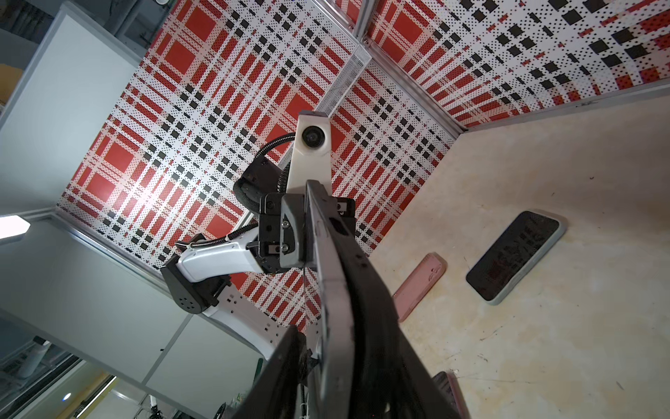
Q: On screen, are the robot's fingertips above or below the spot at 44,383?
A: Above
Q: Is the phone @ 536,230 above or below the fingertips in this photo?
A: Above
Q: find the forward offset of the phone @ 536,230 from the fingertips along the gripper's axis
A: 23.1 centimetres
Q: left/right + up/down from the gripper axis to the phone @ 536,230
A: Right: 29.5 centimetres and down: 10.2 centimetres
